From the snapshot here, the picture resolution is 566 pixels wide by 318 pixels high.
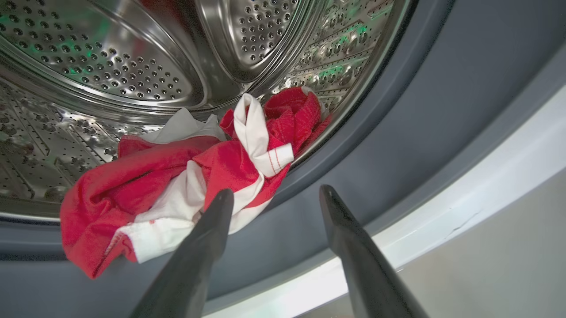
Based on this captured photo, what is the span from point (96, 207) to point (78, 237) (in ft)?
0.07

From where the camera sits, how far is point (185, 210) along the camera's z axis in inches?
6.06

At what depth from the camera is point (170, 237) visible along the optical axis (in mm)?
147

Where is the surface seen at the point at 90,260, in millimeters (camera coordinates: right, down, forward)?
(-128, 72, 138)

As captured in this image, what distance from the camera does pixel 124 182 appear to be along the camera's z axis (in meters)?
0.17

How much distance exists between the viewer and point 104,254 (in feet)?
0.46

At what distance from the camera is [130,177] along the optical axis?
6.71 inches

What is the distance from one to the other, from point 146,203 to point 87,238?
0.04m

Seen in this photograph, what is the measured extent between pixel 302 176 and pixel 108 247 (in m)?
0.15

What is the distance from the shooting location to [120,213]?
147 mm

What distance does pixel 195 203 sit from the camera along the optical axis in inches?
6.31

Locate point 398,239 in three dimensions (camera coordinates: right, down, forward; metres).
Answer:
(0.062, 0.046, 0.114)

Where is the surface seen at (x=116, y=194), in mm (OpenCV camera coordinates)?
(-126, 32, 160)

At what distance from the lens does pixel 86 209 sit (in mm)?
151

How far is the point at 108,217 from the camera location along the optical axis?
0.474 feet
